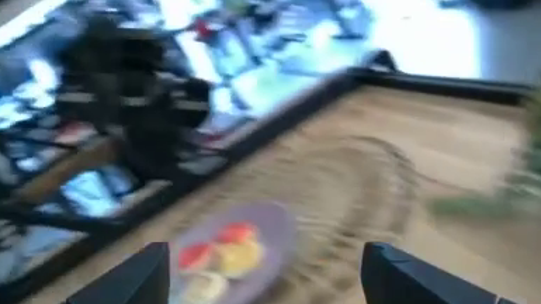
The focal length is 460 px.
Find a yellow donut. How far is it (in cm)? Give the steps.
Pixel: (239, 254)
Edges: (217, 261), (262, 257)
Apparent span = sqrt((262 - 217)^2 + (261 - 257)^2) = 45 px
Physical span ≈ 4.8 cm
Distance = focal length * physical span / apparent span = 460 * 4.8 / 45 = 49.1 cm
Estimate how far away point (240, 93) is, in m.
4.10
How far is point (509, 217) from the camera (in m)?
0.37
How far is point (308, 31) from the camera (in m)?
4.28
